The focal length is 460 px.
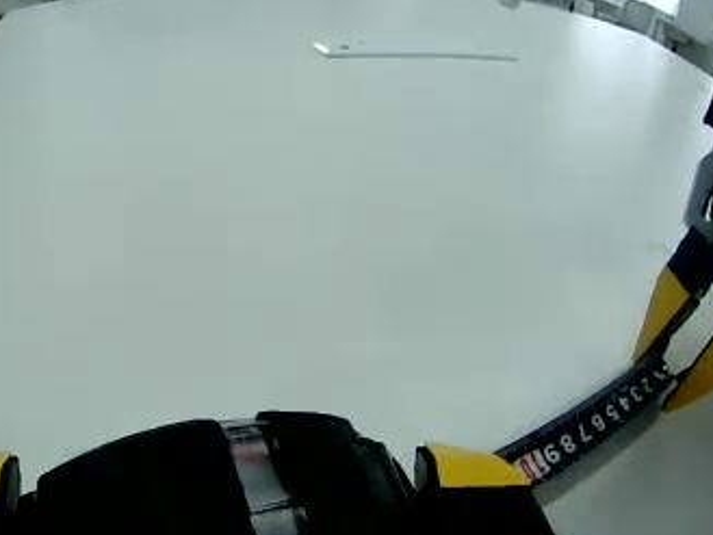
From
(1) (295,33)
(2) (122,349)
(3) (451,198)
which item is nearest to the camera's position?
(2) (122,349)

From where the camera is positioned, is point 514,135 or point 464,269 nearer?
point 464,269

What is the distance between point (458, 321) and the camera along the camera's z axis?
0.21 m

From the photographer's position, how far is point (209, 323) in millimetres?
186

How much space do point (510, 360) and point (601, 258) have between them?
0.12 m

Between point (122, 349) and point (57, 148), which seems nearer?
point (122, 349)

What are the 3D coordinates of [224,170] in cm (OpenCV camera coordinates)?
(-8.0, -6.0, 27.0)

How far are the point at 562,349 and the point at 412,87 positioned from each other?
302 millimetres

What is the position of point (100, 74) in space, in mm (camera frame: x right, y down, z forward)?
(-244, -191, 372)

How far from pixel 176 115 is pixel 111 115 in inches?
2.17

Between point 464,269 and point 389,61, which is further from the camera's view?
point 389,61

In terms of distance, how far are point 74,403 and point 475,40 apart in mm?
686

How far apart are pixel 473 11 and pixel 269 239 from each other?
837 millimetres

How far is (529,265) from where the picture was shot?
0.817ft

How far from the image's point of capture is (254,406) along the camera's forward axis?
0.534 ft

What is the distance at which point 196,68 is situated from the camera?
0.40 m

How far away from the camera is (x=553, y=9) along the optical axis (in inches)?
47.08

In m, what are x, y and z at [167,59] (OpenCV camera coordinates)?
(-0.188, -0.218, 0.414)

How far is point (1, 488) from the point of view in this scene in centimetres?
6.6

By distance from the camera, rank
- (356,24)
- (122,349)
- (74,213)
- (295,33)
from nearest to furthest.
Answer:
1. (122,349)
2. (74,213)
3. (295,33)
4. (356,24)

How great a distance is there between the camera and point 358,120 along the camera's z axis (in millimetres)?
347

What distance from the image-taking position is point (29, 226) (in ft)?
0.68

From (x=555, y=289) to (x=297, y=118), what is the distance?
222mm
